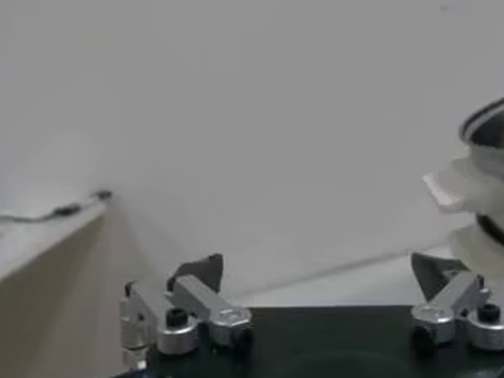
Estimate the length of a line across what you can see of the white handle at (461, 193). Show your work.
True span ≈ 4.0 cm
Edge pixels: (438, 205), (492, 178)
Span in pixels = √((492 - 438)² + (205 - 178)²) = 60 px
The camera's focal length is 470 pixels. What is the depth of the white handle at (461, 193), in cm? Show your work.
Depth = focal length × true span / span in pixels = 470 × 4.0 / 60 = 31.3 cm
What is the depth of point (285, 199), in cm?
70.0
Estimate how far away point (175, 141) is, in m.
0.700
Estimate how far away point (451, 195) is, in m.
0.323
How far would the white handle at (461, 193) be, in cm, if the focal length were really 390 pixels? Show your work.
Depth = focal length × true span / span in pixels = 390 × 4.0 / 60 = 26.0 cm
